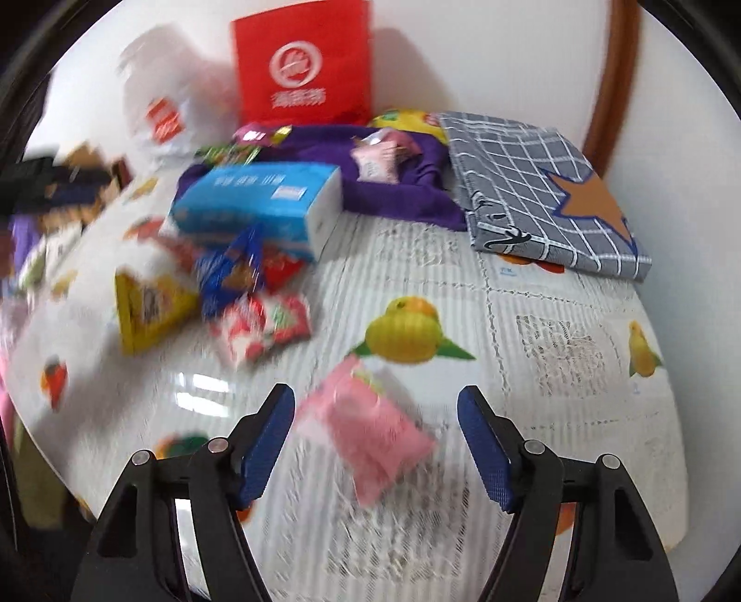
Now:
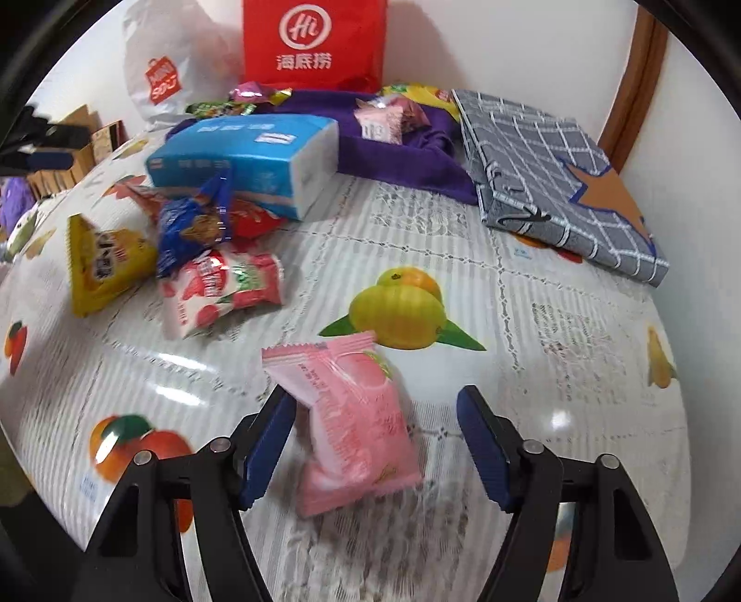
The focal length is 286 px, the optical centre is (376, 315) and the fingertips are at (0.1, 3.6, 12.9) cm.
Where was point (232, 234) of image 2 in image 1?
[264, 281]
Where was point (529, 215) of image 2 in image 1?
[511, 238]
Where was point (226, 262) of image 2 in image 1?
[263, 306]
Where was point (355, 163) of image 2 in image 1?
[358, 202]
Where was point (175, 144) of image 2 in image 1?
[196, 196]
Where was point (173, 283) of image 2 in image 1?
[219, 325]
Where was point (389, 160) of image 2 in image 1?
[387, 199]
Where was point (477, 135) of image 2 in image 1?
[463, 164]
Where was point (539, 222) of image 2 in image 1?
[521, 243]
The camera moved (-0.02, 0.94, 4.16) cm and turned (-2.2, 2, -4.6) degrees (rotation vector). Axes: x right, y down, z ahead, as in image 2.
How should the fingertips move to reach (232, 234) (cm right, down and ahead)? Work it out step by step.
In image 1: (264, 281)
Lens distortion: too large to triangulate
Depth by eye ≈ 14.2 cm
Right of the camera ≈ -8.1 cm
Down from the camera ≈ -4.6 cm
Offset = (right, down, depth) - fingertips = (-8.1, -4.6, 14.2) - (0.1, 3.6, 12.9) = (-8.2, -8.2, 1.3) cm
Between the fingers? no
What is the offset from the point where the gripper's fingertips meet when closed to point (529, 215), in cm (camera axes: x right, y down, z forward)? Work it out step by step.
In image 1: (511, 238)
Lens distortion: too large to triangulate
Depth by eye ≈ 19.0 cm
Right of the camera ≈ 11.9 cm
Down from the camera ≈ -7.8 cm
Offset = (right, down, depth) - fingertips = (11.9, -7.8, 19.0) - (0.1, 3.6, 12.9) = (11.8, -11.4, 6.1) cm
Between the fingers? no
